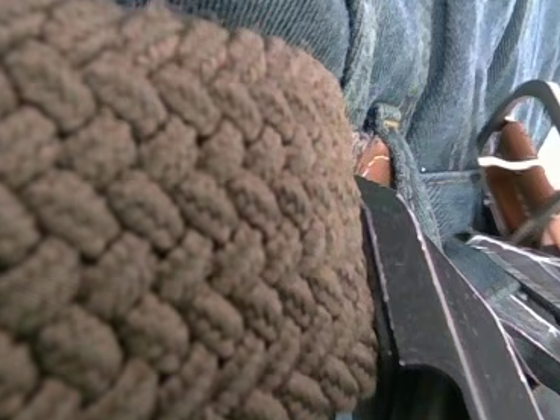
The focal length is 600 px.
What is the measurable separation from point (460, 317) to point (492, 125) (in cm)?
15.1

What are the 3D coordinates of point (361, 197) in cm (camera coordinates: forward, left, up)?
(8.0, -1.1, 0.2)

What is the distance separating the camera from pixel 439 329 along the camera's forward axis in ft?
0.212

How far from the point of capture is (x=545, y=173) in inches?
8.00

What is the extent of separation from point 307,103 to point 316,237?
1.4 centimetres

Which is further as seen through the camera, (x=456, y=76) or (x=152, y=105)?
(x=456, y=76)

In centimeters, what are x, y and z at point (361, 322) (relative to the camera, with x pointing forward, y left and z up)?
(6.4, -0.8, -1.1)

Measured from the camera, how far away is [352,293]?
0.064 metres

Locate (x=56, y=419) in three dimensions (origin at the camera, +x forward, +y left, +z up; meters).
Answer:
(0.048, 0.017, -0.016)

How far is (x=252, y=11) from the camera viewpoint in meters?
0.078

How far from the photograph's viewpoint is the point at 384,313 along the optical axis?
6.6 cm

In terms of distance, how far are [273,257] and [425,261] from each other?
2.3 centimetres

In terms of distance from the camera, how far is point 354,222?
0.070m

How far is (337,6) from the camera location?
0.089 m

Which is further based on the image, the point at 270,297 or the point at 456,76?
the point at 456,76

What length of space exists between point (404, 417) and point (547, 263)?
124 millimetres

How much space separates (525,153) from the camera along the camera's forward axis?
8.01 inches

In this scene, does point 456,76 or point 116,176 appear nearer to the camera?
point 116,176

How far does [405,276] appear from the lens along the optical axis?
0.228 feet

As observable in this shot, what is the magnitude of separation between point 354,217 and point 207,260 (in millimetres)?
23
